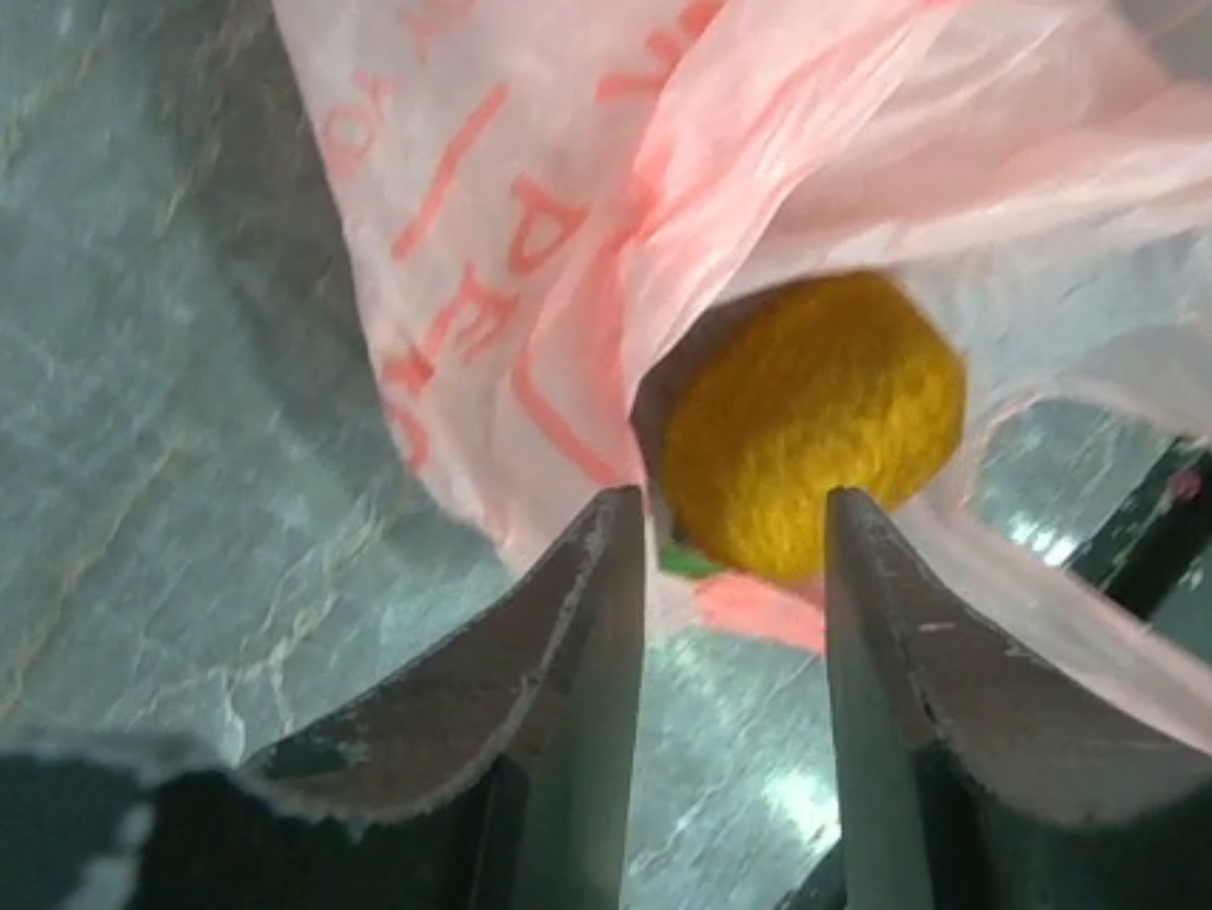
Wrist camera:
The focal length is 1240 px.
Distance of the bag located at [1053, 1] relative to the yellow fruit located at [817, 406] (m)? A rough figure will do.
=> 0.09 m
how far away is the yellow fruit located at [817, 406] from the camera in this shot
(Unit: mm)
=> 231 mm
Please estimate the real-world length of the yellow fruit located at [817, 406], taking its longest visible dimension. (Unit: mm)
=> 63 mm
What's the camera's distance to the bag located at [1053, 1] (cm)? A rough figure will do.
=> 22 cm
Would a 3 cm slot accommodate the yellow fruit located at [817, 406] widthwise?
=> No
